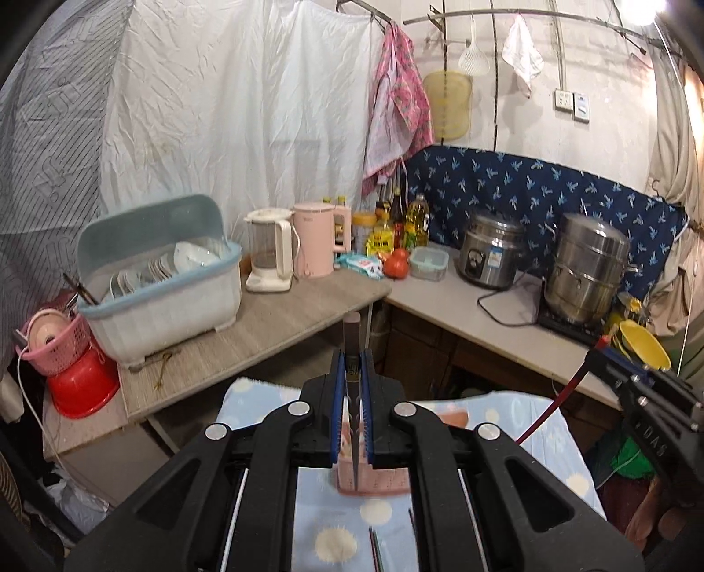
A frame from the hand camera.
> Depth to the surface at [427, 419], please. Give it in millimeters.
74
> Farther one, the surface at [177, 135] or the surface at [435, 225]?
surface at [435, 225]
> What is the Euclidean distance between the surface at [468, 110] and the surface at [327, 113] in millimeters?
719
> What is the distance between the camera and the surface at [335, 146] in millimeters?
1007
> which of the surface at [468, 110] and the surface at [327, 113] does the camera see from farther away
surface at [468, 110]
> What's the camera's distance to the surface at [422, 251] in millimeters?
1071
